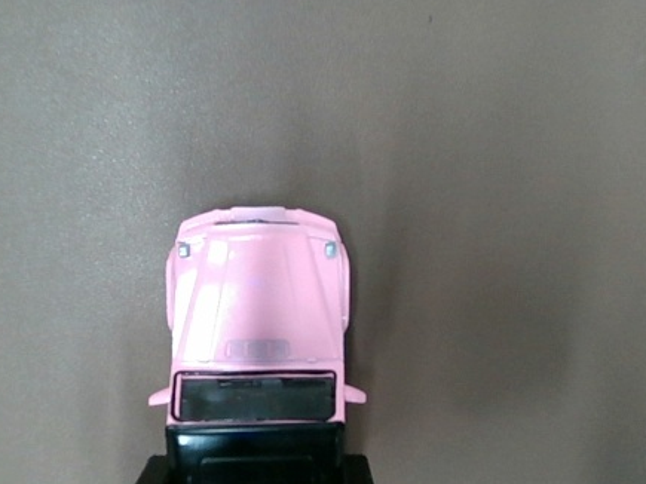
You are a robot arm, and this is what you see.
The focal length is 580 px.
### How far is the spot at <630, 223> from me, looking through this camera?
192 mm

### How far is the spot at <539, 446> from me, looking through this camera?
194 mm

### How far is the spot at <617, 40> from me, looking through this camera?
187 mm

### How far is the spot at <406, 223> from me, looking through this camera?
184 mm

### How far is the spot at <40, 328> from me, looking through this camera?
173 mm

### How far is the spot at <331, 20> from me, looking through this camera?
177 mm

